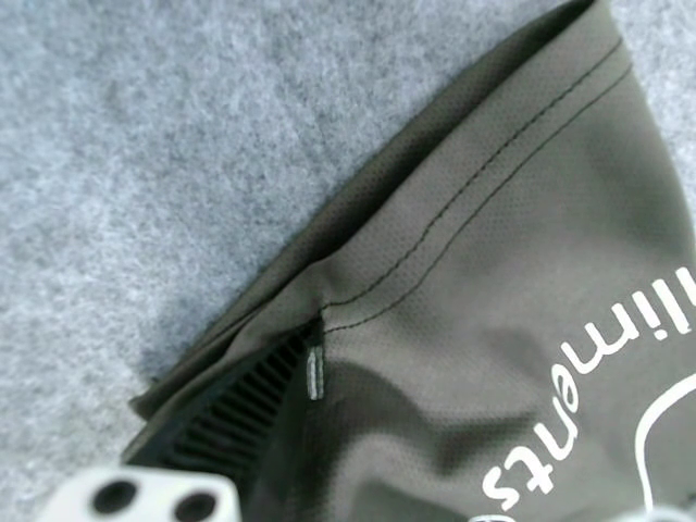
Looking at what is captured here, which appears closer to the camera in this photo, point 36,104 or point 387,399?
point 36,104

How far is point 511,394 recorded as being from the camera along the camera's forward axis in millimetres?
149

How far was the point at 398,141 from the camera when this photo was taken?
4.90 inches

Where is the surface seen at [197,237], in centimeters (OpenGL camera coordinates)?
(-3.3, 0.4, -11.6)

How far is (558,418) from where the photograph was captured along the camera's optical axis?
0.15 metres

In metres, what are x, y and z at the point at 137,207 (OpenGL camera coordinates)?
(-0.045, 0.011, -0.111)

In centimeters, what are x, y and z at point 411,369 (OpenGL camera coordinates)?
(2.0, -3.1, -13.7)

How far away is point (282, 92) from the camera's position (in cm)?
11.2

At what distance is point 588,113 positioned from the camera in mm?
137

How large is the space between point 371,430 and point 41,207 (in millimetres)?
96

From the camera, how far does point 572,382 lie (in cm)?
15.6

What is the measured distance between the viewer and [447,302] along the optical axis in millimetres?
136

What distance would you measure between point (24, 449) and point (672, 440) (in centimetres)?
20.2

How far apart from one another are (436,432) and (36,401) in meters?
0.10

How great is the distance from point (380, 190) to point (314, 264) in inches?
1.00

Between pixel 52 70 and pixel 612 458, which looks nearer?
pixel 52 70

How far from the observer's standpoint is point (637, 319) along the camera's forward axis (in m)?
0.16

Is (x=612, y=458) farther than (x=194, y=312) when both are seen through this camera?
Yes

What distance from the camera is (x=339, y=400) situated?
0.13m

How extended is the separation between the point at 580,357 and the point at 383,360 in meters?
0.07

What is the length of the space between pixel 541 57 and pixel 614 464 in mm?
137
